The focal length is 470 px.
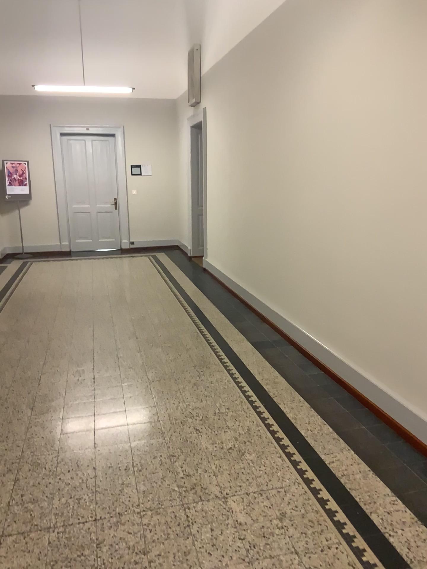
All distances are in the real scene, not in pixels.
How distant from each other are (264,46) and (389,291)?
299 centimetres

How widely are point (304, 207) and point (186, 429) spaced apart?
2096mm

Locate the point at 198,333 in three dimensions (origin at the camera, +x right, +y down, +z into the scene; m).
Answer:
(-0.14, 0.53, 4.55)

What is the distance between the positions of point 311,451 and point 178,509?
838 millimetres

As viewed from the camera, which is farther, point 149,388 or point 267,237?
point 267,237

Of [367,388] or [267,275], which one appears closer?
[367,388]

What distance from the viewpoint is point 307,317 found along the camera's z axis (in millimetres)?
4090

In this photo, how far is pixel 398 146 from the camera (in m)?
2.71

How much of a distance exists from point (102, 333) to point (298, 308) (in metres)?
1.88

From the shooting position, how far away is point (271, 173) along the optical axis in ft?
15.3

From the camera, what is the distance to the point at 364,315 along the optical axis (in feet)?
10.5

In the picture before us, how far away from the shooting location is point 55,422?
2953mm

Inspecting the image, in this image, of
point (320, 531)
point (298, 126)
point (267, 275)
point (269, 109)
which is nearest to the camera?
point (320, 531)

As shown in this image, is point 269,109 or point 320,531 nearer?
point 320,531

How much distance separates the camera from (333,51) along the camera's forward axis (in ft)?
11.1

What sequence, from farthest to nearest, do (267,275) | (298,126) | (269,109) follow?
1. (267,275)
2. (269,109)
3. (298,126)

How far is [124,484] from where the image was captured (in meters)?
2.36

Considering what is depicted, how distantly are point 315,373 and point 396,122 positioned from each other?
1897mm

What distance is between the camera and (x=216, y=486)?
2348mm

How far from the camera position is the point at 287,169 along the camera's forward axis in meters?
4.29

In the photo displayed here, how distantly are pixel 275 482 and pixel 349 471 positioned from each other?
0.39 metres

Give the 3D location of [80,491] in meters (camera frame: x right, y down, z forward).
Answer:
(-0.65, 1.04, 2.31)

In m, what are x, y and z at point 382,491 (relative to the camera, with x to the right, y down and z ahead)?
(0.82, 1.03, 2.28)
